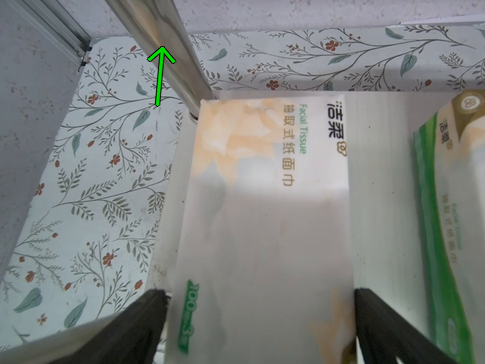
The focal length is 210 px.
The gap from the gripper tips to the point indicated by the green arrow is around 14.4 cm.
